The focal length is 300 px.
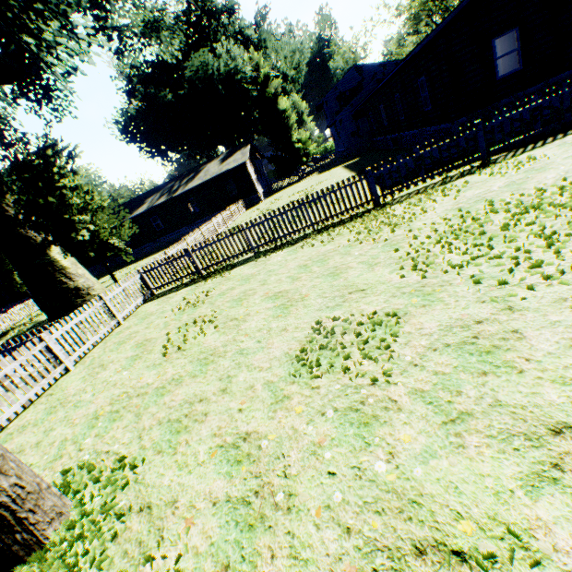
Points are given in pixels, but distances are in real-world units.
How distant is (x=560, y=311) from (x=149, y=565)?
4835 millimetres

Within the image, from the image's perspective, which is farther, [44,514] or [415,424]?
[44,514]

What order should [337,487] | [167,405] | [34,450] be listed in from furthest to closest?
[34,450] > [167,405] > [337,487]

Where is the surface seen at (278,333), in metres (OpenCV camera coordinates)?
(-0.15, 0.87, 5.41)

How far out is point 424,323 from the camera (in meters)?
4.01

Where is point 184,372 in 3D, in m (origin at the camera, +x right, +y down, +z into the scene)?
(-1.91, 1.63, 5.56)

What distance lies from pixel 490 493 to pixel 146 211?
124 feet

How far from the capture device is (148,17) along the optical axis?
25224 millimetres

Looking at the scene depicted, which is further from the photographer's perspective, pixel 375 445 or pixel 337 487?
pixel 375 445

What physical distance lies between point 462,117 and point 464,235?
11888mm

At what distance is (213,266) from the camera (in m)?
12.2

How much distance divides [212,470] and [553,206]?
6872mm

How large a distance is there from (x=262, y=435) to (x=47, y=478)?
3.64 meters

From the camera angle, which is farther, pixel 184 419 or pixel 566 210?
pixel 566 210

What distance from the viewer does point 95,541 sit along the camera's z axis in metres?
3.10

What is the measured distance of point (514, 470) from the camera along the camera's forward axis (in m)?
2.18

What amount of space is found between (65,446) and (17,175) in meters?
13.0

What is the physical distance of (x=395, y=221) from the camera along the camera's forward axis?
8.19m

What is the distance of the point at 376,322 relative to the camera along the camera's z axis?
4372 millimetres

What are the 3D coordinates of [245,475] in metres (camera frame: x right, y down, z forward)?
(-0.42, 1.97, 3.06)

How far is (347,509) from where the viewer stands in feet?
7.87

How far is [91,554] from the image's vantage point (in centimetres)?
293

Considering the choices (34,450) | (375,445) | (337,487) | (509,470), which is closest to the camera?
(509,470)
